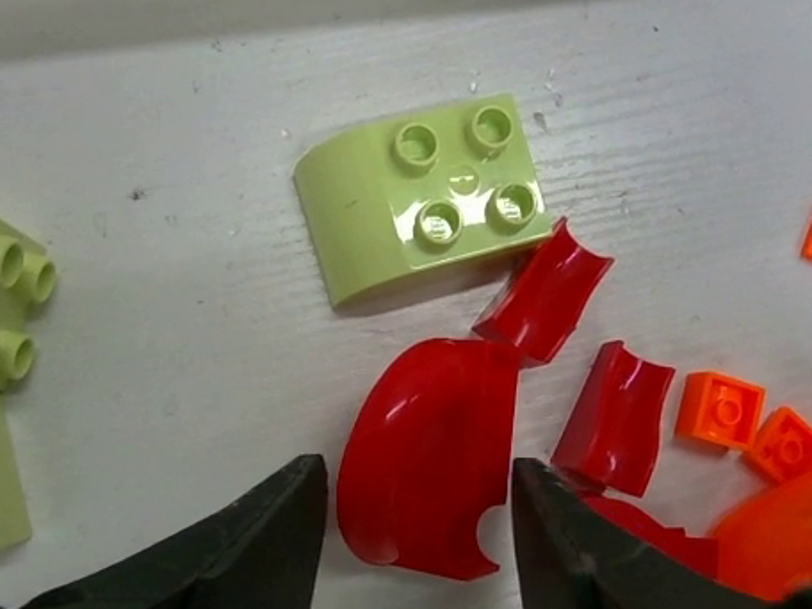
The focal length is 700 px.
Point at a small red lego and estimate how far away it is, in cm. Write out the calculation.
Pixel: (611, 440)
Edge pixels: (594, 483), (647, 362)
Size in pixels = √((647 − 594)² + (483 − 362)²) = 132 px
Actual size ≈ 3.1 cm
Depth = focal length × actual size / size in pixels = 700 × 3.1 / 132 = 16.4 cm
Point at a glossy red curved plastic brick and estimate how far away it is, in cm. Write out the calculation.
Pixel: (424, 465)
Edge pixels: (412, 568), (439, 338)
Size in pixels = √((439 − 412)² + (568 − 338)²) = 232 px
Actual size ≈ 4.7 cm
Depth = focal length × actual size / size in pixels = 700 × 4.7 / 232 = 14.2 cm
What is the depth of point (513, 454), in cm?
16.2
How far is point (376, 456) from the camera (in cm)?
13.6
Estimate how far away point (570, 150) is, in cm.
16.7
